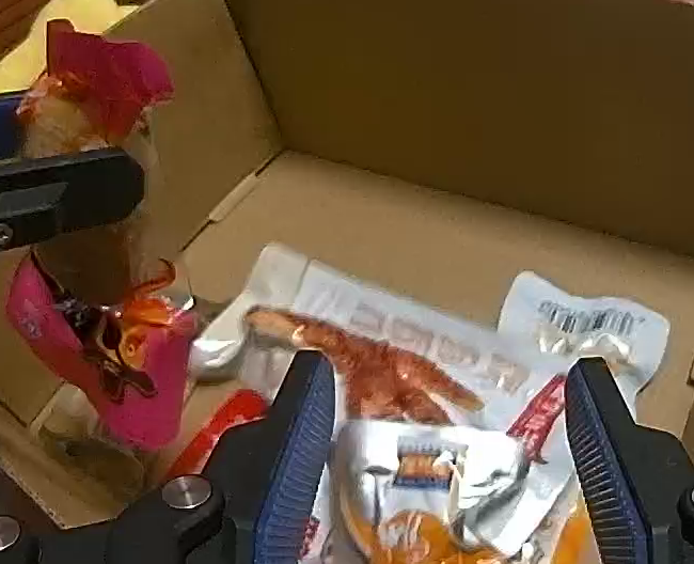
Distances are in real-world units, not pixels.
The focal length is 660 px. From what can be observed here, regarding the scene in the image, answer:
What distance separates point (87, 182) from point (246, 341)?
0.145 metres

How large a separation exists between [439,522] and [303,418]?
0.108m

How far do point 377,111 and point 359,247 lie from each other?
0.227 feet

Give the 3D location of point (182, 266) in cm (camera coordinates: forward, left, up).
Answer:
(34.5, 8.8, 0.7)

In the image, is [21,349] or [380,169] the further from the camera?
[380,169]

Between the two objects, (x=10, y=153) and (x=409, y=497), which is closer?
(x=10, y=153)

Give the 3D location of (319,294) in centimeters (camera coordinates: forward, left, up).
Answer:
(28.1, 1.2, -0.5)

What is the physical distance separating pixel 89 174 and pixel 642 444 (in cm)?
12.5

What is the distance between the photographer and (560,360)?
236 mm

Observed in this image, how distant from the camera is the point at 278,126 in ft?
1.246

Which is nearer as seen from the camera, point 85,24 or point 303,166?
point 303,166

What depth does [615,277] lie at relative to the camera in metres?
0.277

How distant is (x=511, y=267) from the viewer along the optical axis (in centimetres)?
29.5

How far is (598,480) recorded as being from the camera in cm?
9.1

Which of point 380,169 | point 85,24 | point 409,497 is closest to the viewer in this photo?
point 409,497

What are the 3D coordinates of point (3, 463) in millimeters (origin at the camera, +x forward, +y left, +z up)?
(132, 79, -43)

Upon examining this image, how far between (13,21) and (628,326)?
891 millimetres

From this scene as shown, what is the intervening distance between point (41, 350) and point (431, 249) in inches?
7.32

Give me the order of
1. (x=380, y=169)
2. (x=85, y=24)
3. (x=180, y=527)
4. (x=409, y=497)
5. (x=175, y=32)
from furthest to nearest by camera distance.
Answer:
1. (x=85, y=24)
2. (x=380, y=169)
3. (x=175, y=32)
4. (x=409, y=497)
5. (x=180, y=527)

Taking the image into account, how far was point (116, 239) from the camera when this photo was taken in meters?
0.167

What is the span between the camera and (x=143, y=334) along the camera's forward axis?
0.586 ft

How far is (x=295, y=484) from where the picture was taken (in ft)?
0.303

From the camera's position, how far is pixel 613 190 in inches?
10.76
